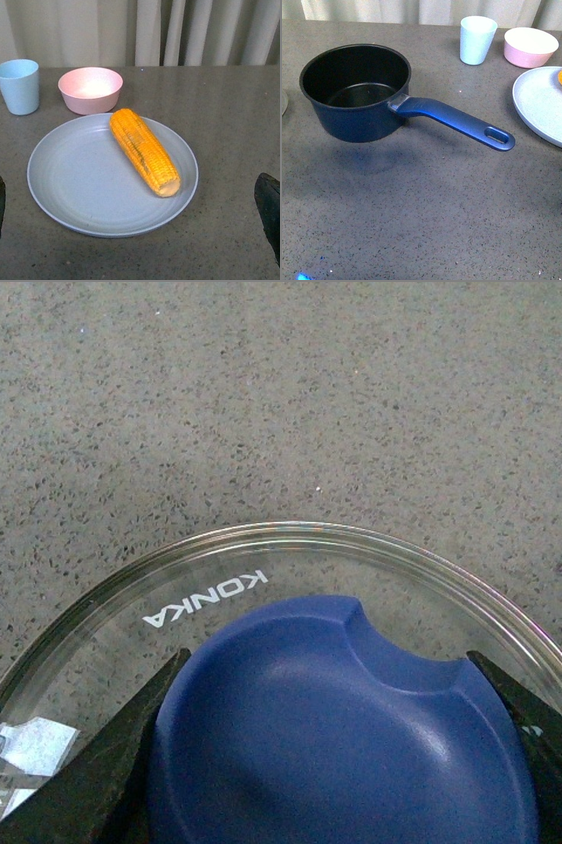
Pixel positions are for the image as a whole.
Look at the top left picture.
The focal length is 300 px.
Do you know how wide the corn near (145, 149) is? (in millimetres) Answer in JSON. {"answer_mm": 46}
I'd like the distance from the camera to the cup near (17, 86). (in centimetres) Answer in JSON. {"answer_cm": 50.9}
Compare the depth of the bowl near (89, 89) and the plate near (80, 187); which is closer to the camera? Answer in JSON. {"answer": "plate"}
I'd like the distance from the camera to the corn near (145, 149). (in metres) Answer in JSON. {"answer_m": 0.397}
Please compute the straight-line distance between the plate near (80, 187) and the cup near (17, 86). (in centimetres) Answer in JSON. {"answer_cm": 21.4}
